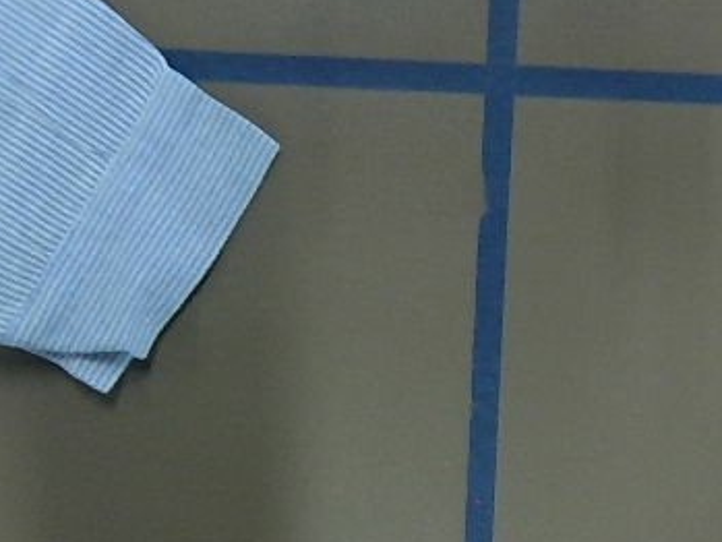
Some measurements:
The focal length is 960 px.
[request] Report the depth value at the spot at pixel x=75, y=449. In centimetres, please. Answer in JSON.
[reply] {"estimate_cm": 32.8}
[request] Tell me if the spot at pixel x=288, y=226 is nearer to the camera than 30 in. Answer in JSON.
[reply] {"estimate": true}
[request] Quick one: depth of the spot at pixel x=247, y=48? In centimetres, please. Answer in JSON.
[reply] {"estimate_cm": 32.7}
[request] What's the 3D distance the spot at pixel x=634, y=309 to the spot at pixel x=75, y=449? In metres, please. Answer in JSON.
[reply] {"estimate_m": 0.195}
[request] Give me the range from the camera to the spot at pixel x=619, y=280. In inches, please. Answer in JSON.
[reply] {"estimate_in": 12.5}
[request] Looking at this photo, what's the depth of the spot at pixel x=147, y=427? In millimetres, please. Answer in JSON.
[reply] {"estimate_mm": 327}
